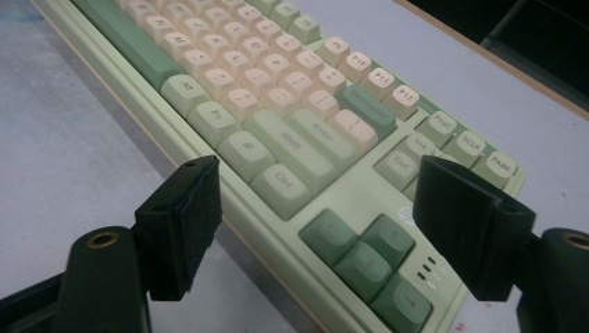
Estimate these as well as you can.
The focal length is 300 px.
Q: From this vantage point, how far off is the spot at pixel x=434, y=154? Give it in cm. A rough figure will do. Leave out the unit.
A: 17
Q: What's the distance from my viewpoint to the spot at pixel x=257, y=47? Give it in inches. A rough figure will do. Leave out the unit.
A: 7
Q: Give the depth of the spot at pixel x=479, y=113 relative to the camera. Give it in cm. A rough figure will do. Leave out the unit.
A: 28
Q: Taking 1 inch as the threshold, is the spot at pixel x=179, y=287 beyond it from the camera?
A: yes
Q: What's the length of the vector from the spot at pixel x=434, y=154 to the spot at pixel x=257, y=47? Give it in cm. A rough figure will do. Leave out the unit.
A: 12
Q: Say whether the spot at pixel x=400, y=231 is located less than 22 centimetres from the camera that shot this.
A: yes
